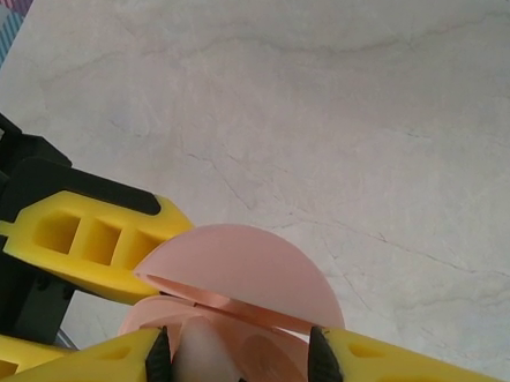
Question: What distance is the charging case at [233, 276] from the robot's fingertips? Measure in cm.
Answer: Approximately 1.6 centimeters.

